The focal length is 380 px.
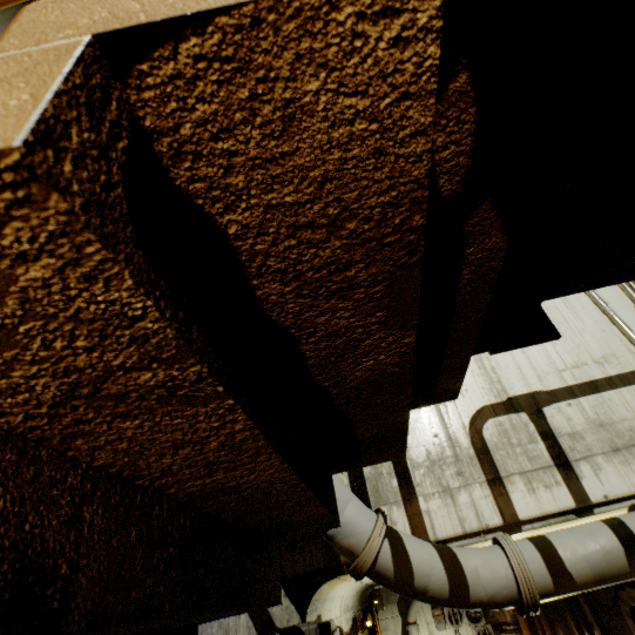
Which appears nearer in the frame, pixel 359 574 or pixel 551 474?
pixel 359 574

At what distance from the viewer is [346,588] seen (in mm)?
6736

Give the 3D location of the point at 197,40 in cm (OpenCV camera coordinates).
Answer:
(-14, -32, 42)

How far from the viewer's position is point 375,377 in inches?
46.9

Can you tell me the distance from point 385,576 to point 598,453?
2.98 m

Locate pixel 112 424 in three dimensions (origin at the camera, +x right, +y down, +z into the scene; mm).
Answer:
(-325, 168, 623)

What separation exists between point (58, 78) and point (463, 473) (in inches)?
204

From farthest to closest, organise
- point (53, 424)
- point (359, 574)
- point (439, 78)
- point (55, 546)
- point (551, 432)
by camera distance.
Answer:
point (551, 432) > point (359, 574) > point (439, 78) > point (55, 546) > point (53, 424)

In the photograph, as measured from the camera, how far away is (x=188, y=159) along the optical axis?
0.54 m

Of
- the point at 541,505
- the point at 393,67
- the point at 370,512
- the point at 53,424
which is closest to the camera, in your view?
the point at 393,67

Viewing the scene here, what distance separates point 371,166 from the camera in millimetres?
586

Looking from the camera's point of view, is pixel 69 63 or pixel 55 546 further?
pixel 55 546

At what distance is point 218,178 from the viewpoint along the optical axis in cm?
57

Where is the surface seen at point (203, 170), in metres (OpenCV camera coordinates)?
(-0.17, -0.22, 0.55)

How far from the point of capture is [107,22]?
1.40 feet

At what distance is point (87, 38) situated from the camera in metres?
0.40

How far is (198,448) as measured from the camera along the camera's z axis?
77 centimetres

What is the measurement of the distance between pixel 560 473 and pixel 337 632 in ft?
11.2

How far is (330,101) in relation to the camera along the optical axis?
498 millimetres

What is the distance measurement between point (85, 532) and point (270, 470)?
1.28 ft

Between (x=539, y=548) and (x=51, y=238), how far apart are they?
4673 millimetres

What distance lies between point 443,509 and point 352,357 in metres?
4.22
